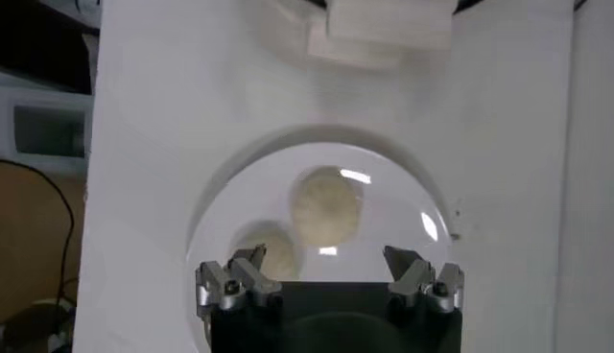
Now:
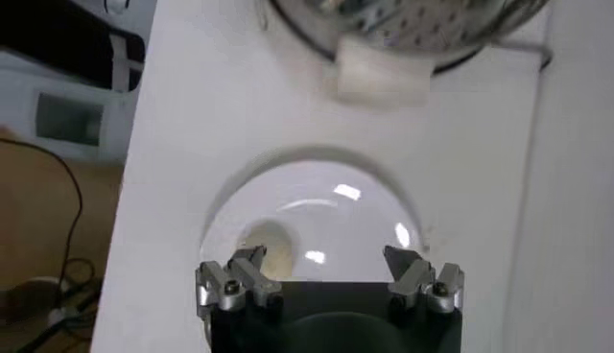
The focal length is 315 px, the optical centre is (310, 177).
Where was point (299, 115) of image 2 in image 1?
[291, 91]
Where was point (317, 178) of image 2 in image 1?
[318, 164]
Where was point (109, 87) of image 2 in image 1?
[89, 92]
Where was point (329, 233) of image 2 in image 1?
[339, 228]
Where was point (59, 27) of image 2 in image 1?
[23, 29]
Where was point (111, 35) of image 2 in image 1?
[84, 35]
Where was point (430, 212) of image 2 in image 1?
[456, 193]
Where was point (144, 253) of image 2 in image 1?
[121, 271]
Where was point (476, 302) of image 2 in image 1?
[520, 295]
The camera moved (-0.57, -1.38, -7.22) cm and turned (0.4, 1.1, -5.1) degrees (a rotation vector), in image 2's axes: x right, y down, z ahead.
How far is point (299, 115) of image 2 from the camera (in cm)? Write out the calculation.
Match in image 1: (291, 91)
Lens distortion: small
With the camera's turn undone = (291, 91) rotated by (-0.4, -1.1, 5.1) degrees = (293, 92)
Shift in y = 92 − 115 = -23 px
Pixels from centre = 92 − 177 = -85 px
Depth = (focal length × move down − pixels from centre × move ahead) / shift = (315 × (-1.38) − (-85) × (-7.22)) / (-23) = (-434.7 − 613.7) / (-23) = -1048.4 / (-23) = 45.6 cm
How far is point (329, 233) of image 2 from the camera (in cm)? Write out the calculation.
Match in image 1: (339, 228)
Lens distortion: small
With the camera's turn undone = (339, 228) rotated by (-0.4, -1.1, 5.1) degrees = (328, 232)
Shift in x = 328 − 329 = -1 px, too small to triangulate
Depth ≈ 44.4 cm
